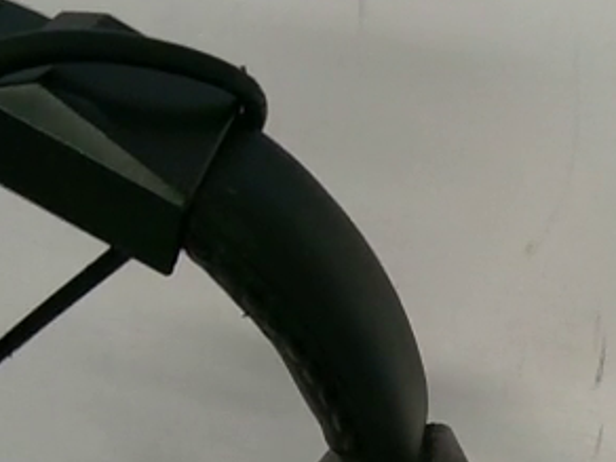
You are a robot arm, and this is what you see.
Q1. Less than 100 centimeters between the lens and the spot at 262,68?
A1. Yes

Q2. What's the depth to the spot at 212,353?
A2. Roughly 44.1 centimeters

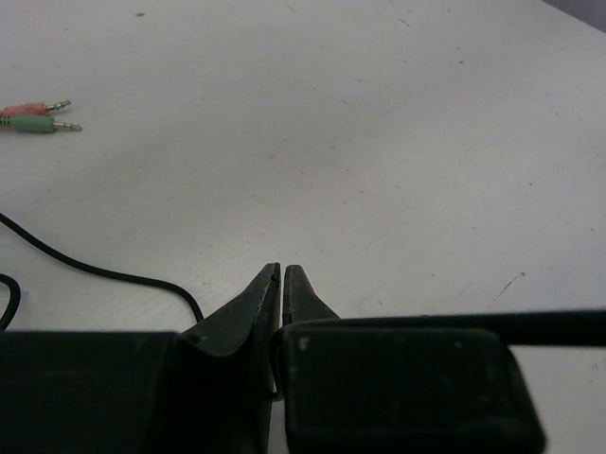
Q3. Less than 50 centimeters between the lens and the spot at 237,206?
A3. Yes

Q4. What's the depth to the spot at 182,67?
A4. Roughly 26.4 centimeters

